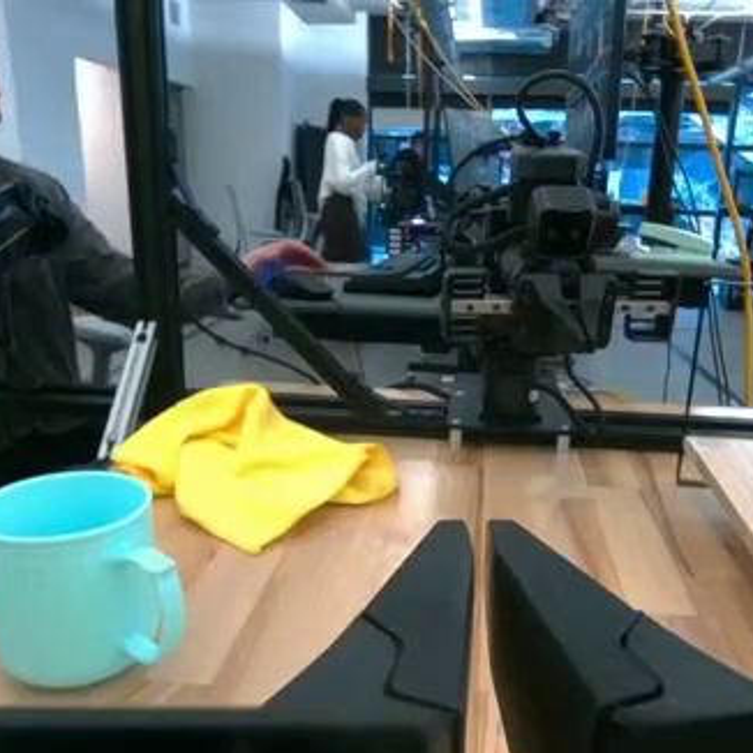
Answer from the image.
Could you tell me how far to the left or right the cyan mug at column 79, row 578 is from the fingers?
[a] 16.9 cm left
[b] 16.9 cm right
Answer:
a
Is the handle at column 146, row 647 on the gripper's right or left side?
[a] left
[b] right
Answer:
a
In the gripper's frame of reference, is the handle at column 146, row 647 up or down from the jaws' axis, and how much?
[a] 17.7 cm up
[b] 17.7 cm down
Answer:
b
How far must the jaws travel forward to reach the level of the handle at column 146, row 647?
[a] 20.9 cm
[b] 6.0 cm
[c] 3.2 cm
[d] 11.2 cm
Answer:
a
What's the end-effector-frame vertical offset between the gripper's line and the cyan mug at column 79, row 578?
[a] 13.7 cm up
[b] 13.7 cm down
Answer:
b
